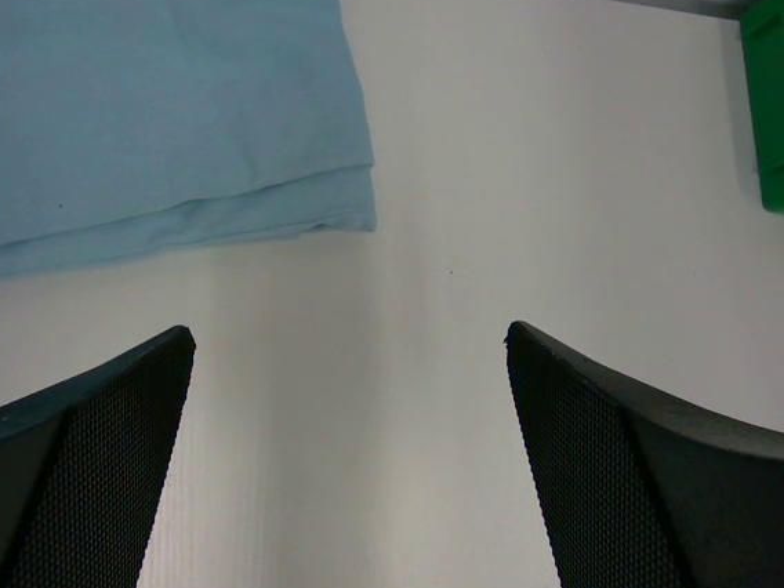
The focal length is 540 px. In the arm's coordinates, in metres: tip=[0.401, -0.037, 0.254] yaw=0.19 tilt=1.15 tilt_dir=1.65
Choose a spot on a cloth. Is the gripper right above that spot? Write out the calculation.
Cloth: at (116, 97)
Where the gripper would land: (270, 382)
Error right in the picture ≈ -0.113 m
Error up in the picture ≈ 0.186 m
Picture right, in the arm's axes = (cos(yaw), sin(yaw)) = (cos(0.19), sin(0.19)) = (0.982, 0.189)
Picture up, in the arm's axes = (-sin(yaw), cos(yaw)) = (-0.189, 0.982)
Move = error right × picture right + error up × picture up = -0.113 × (0.982, 0.189) + 0.186 × (-0.189, 0.982) = (-0.146, 0.161) m
Target = tip + move = (0.401, -0.037) + (-0.146, 0.161) = (0.255, 0.124) m
Length of the move = √((-0.146)² + 0.161²) = 0.217 m
Lined up (within 0.02 m)? 0.217 ≥ 0.02, so no
